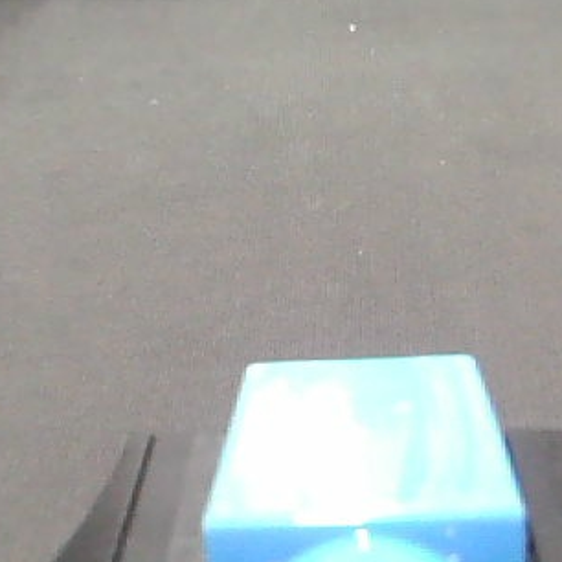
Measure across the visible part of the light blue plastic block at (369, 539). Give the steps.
Actual size ≈ 3.1 cm
Opposite edges: (206, 539), (526, 539)
Size in pixels = 526 − 206 = 320 px
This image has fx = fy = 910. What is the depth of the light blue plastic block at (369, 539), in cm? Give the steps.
Depth = focal length × actual size / size in pixels = 910 × 3.1 / 320 = 8.8 cm
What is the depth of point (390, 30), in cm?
72.5
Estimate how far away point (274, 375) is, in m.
0.12
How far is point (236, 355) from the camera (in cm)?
46.6
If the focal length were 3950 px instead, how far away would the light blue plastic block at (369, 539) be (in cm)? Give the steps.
Depth = focal length × actual size / size in pixels = 3950 × 3.1 / 320 = 38.3 cm
